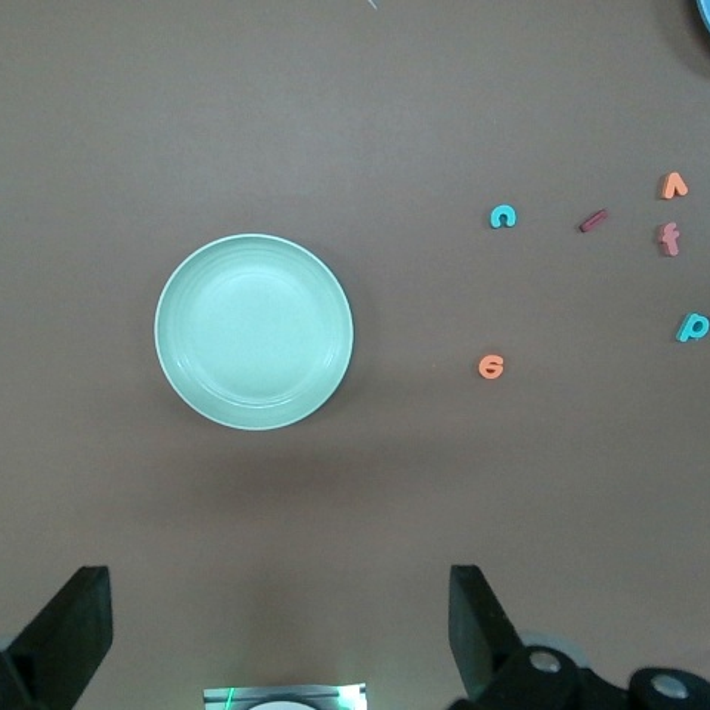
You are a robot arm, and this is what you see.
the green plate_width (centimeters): 19.9
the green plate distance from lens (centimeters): 58.9
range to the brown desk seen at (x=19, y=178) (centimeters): 56.0
